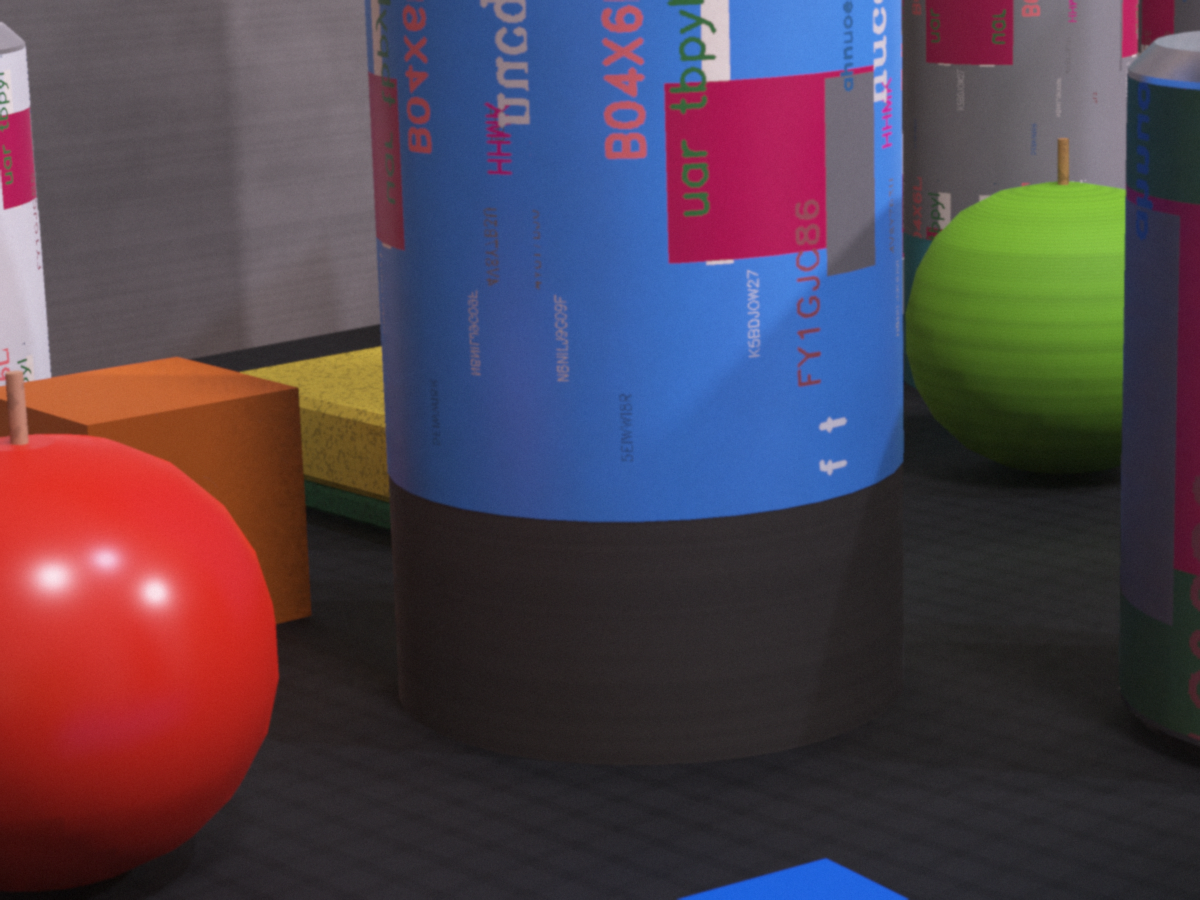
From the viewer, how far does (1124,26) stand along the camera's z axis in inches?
26.66

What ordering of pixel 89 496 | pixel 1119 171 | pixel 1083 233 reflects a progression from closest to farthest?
1. pixel 89 496
2. pixel 1083 233
3. pixel 1119 171

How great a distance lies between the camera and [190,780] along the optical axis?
368 millimetres

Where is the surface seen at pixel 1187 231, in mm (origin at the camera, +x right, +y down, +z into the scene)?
(88, -33, 403)

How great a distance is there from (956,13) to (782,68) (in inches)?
10.78

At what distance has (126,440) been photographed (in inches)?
19.09

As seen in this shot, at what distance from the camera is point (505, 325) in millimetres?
418

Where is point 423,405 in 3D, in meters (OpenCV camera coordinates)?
(-0.028, -0.007, 0.434)

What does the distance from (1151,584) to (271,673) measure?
139 mm

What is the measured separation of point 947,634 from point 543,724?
0.095 m

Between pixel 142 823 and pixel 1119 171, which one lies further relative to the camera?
pixel 1119 171

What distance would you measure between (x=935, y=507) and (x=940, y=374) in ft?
0.101

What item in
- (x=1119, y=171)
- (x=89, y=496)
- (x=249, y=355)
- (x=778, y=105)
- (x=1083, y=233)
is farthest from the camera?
(x=249, y=355)

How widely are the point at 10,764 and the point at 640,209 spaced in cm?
12.6

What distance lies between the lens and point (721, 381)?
0.416 metres

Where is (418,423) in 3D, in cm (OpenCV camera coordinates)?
(-2.9, -0.4, 43.6)

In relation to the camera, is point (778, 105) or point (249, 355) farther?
point (249, 355)

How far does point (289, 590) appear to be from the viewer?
51.2 cm

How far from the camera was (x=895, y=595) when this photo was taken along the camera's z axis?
1.482ft

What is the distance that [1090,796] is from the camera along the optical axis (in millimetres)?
409

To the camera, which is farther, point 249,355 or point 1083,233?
point 249,355

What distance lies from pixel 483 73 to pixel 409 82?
17mm

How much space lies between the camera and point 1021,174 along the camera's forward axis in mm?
674
